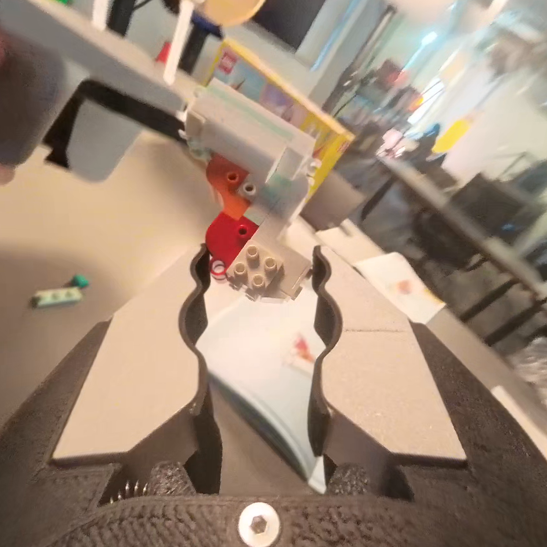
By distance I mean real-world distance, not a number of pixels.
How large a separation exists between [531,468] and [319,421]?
0.121ft

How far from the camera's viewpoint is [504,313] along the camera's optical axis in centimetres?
393.0

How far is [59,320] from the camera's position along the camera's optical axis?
208 mm

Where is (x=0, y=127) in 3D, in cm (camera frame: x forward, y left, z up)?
(13.2, 10.4, 5.5)

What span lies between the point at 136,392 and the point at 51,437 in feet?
0.05

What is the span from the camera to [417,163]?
16.478 feet

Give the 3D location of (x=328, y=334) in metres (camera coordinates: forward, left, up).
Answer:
(0.105, -0.016, -0.018)

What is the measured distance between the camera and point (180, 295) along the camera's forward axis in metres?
0.10

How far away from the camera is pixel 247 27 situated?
352.5cm

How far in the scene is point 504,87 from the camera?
485.6 cm

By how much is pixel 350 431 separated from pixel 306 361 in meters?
0.22

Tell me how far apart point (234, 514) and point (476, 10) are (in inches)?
23.26

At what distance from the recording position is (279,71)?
4.41 metres

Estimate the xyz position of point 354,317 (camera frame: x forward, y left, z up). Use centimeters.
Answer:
(9.6, -2.1, -1.2)

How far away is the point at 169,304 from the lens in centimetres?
9.9

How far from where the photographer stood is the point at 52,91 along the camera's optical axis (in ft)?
0.41
